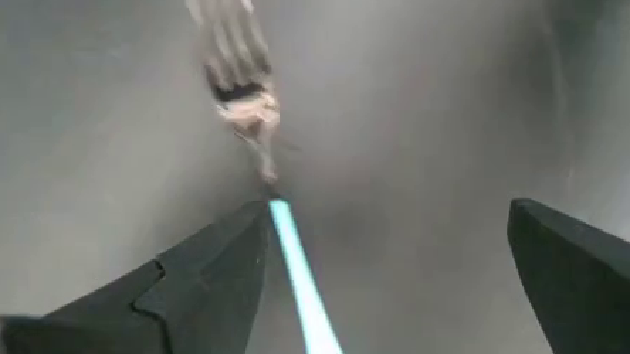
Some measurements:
Determine the axial distance between the fingertips and the blue-handled fork at [295, 258]. Use cm. No need to be exact.
Answer:
4 centimeters.
Estimate the sideways and vertical offset of the blue-handled fork at [295, 258] from the gripper's line of sight. Use cm. No need to be exact.
Answer:
3 centimeters left / 4 centimeters down.
